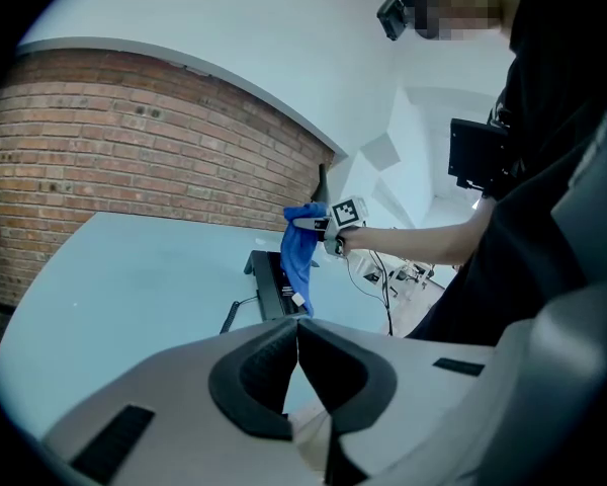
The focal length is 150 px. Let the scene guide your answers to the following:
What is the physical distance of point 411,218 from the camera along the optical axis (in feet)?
9.151

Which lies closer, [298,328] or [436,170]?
[298,328]

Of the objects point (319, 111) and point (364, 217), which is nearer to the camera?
point (364, 217)

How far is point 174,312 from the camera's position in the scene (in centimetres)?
23.8

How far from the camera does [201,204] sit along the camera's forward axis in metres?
0.654

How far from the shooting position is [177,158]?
496 mm

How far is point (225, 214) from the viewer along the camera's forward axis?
75.6cm

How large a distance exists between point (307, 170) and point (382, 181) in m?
1.016

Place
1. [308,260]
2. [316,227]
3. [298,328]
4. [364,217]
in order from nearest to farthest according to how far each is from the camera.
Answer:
[298,328], [364,217], [316,227], [308,260]

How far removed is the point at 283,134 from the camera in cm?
75.3

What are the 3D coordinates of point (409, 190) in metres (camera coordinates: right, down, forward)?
(1.677, -0.824, 2.085)

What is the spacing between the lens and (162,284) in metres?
0.280

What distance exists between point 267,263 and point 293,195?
69.7 centimetres

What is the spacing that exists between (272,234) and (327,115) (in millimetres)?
775

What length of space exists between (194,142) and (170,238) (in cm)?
42.9

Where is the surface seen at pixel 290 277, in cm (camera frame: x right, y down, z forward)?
(-3.4, 9.4, 40.5)

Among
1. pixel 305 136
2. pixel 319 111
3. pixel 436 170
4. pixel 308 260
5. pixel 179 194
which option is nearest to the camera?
pixel 308 260

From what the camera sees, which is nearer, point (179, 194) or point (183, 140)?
point (183, 140)

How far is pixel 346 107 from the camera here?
2.447 feet

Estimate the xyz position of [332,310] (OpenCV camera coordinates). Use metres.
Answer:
(0.094, 0.218, 0.468)

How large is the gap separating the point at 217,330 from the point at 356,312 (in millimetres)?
446

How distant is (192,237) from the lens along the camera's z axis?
1.735ft

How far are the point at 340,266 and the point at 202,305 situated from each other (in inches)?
29.17
